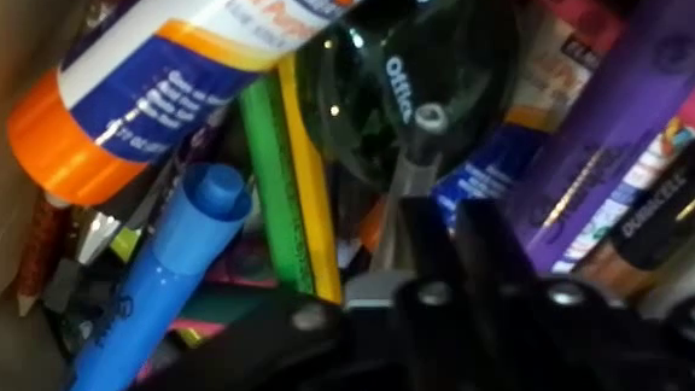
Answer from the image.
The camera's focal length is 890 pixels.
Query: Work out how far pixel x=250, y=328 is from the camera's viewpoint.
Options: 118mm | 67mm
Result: 118mm
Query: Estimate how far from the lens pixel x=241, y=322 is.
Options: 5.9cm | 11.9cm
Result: 11.9cm
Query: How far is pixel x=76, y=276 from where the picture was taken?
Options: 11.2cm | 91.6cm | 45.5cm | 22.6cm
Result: 22.6cm
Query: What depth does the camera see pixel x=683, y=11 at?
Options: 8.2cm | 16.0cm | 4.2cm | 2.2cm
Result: 16.0cm
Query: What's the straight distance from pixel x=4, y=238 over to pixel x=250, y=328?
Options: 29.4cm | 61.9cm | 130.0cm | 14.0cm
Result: 14.0cm
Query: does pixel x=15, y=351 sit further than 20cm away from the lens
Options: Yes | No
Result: Yes
